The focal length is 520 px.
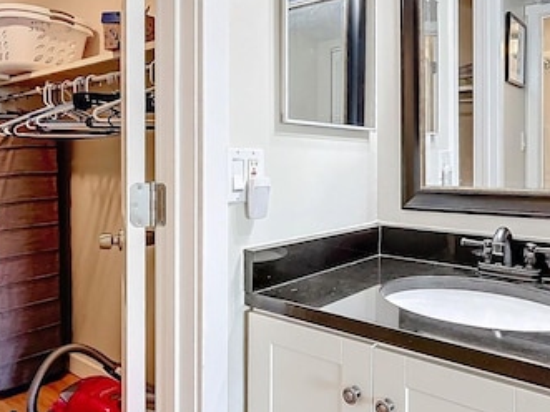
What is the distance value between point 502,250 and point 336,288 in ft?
1.57

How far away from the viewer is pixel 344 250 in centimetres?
156

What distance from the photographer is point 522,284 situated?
1.29 metres

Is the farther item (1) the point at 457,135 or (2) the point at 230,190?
(1) the point at 457,135

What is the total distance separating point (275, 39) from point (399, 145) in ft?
1.86

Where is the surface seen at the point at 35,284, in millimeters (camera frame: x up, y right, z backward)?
(-408, -1229, -2833)

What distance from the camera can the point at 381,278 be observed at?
1.42m

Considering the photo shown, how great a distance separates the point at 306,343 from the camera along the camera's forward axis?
3.77 ft

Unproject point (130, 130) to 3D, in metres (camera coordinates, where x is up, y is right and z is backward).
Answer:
(0.16, -0.31, -1.16)

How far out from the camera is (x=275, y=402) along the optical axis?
1.23 m

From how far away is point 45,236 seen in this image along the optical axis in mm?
2859

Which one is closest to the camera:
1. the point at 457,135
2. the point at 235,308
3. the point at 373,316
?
the point at 373,316

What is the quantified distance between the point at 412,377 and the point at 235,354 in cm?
47

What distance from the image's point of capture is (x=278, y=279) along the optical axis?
133 centimetres

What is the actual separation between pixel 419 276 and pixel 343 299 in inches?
13.0

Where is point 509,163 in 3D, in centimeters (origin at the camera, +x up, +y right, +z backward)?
(12, 68, -143)

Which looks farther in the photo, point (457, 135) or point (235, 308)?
point (457, 135)

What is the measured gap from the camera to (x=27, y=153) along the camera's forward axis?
109 inches

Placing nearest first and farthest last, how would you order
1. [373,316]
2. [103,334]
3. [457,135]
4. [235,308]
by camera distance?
[373,316]
[235,308]
[457,135]
[103,334]

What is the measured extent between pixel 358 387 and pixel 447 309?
415 millimetres

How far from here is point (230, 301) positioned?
1.24 meters

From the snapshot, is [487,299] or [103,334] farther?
[103,334]

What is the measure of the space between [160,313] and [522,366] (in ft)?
2.60
